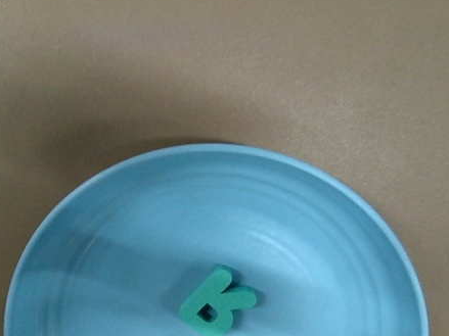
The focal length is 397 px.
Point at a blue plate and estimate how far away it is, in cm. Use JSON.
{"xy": [135, 242], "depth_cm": 19.4}
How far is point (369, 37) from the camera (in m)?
0.174
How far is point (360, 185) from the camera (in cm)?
18.9
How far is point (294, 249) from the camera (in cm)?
19.2
